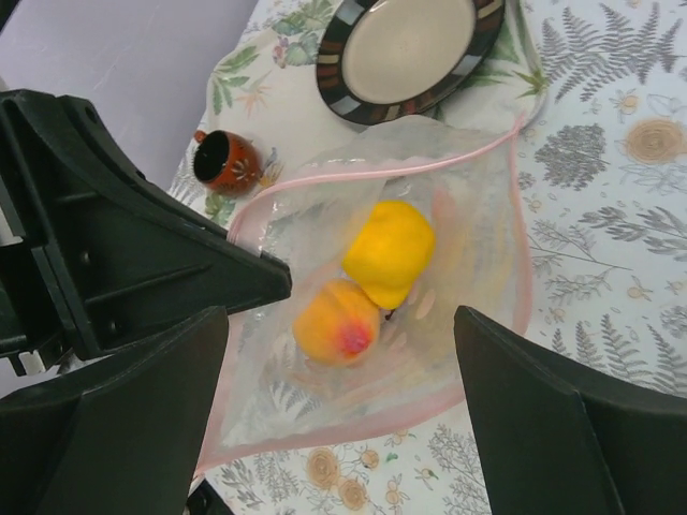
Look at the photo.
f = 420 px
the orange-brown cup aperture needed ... 4 in.
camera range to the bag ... 16 in.
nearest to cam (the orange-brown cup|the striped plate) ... The striped plate.
